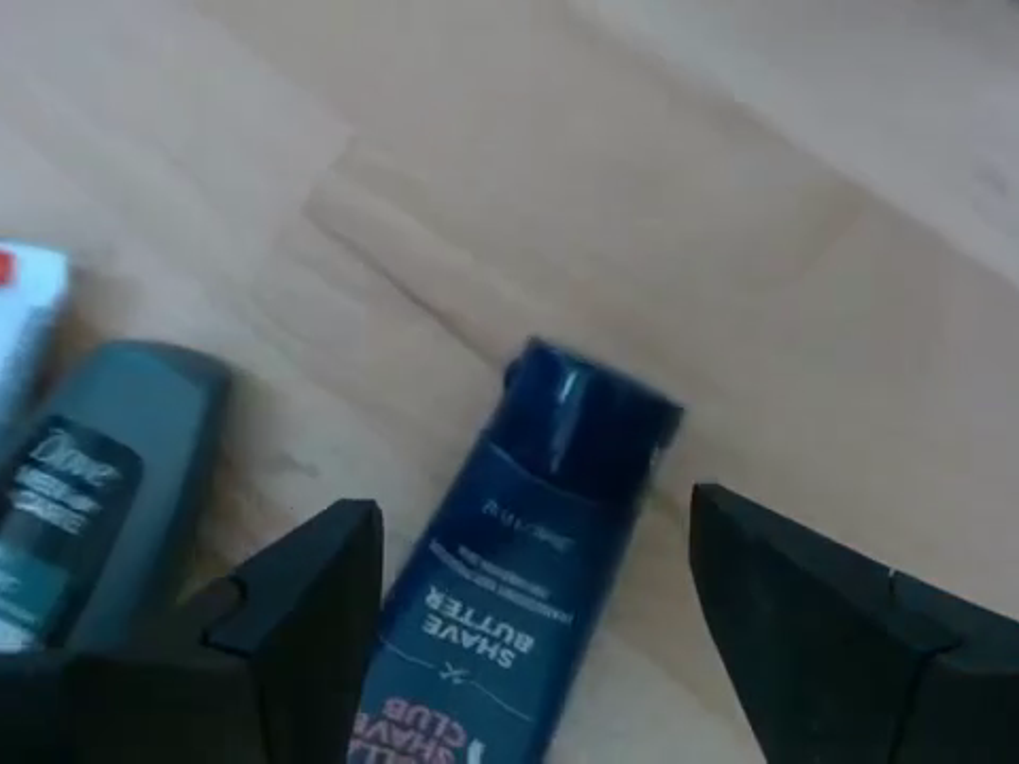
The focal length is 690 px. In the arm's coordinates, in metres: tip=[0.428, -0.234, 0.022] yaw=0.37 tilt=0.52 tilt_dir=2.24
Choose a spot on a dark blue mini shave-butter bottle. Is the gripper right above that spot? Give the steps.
Dark blue mini shave-butter bottle: at (497, 593)
Spot straight below the gripper: (531, 509)
Gap right in the picture ≈ -0.005 m
Gap up in the picture ≈ -0.013 m
Picture right, in the arm's axes = (cos(yaw), sin(yaw)) = (cos(0.37), sin(0.37)) = (0.932, 0.362)
Picture up, in the arm's axes = (-sin(yaw), cos(yaw)) = (-0.362, 0.932)
Move = gap right · picture right + gap up · picture up = -0.005 · (0.932, 0.362) + (-0.013) · (-0.362, 0.932) = (0.000, -0.014) m
Target = tip + move = (0.428, -0.234) + (0.000, -0.014) = (0.428, -0.248) m
Distance to move = √(0.000² + (-0.014)²) = 0.014 m
Lined up (within 0.02 m)? 0.014 < 0.02, so yes
